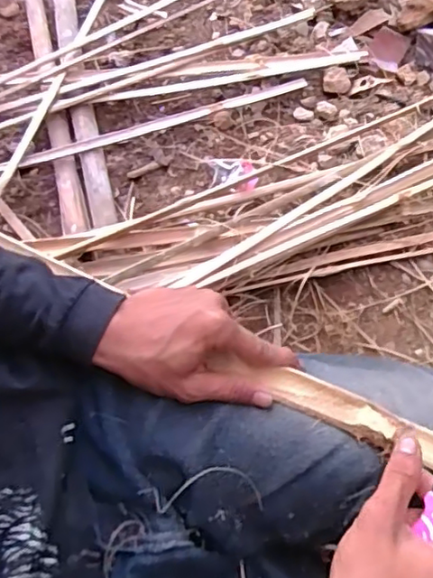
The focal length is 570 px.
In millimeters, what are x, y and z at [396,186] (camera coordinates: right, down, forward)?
(266, -154, 800)

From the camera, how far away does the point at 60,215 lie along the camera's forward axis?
0.918m

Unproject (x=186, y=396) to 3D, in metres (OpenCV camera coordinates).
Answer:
(-0.019, 0.074, 0.466)

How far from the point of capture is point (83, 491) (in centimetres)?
46.3

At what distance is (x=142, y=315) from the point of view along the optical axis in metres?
0.465

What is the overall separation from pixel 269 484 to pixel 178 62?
715 mm

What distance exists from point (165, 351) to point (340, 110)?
62.0cm

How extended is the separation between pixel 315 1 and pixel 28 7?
1.731 ft

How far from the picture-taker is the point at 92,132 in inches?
37.53

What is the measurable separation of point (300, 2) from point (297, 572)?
2.813ft

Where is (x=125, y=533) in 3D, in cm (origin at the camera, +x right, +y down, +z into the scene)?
(-6.1, 16.9, 48.3)

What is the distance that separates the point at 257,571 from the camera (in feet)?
1.675

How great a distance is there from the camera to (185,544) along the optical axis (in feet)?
1.542

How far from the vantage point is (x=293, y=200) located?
83.5 centimetres

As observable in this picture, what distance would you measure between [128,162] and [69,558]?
24.89 inches

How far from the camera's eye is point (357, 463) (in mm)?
451

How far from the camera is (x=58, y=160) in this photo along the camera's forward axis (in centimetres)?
92.5

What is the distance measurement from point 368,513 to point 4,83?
33.80 inches
